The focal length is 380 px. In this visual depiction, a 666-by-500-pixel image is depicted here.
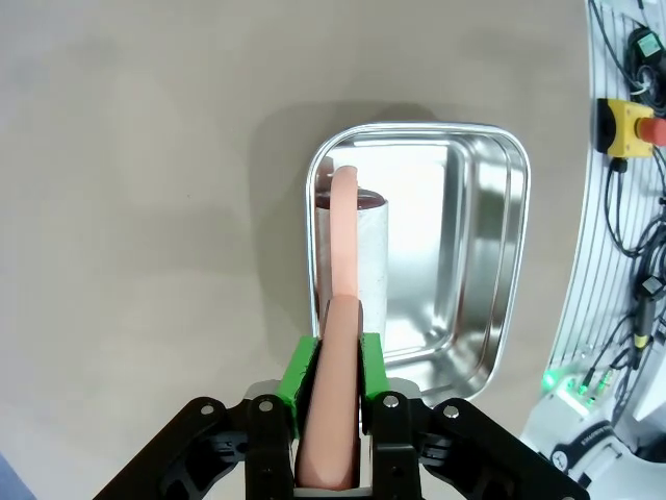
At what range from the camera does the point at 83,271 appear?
0.700 ft

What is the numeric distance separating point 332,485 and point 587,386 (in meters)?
0.659

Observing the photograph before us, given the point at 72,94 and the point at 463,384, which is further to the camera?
the point at 463,384

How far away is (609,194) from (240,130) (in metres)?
0.539

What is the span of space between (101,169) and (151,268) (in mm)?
70

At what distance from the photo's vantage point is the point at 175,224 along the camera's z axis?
0.217 m

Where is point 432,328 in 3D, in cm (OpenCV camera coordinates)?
(7.8, 5.6, 28.3)

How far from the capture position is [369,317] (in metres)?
0.207

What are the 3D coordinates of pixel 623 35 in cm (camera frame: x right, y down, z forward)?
(44.3, -33.4, 37.6)

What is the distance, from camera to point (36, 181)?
0.186m

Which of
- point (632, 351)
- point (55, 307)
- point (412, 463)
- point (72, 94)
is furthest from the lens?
point (632, 351)

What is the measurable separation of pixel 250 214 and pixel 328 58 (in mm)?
104

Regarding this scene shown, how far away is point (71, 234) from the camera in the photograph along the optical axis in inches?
8.01

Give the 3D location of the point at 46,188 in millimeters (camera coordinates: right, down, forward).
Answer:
(-181, -43, 189)

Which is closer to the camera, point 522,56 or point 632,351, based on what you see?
point 522,56

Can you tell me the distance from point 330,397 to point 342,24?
19.9 centimetres

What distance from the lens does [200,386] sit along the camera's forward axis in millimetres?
261

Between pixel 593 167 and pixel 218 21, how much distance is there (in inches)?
20.09

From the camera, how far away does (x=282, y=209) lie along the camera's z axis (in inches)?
9.00

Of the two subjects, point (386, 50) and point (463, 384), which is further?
point (463, 384)

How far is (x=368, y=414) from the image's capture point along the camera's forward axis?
0.348 ft

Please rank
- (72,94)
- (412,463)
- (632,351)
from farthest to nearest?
(632,351)
(72,94)
(412,463)

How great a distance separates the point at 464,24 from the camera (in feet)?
0.680
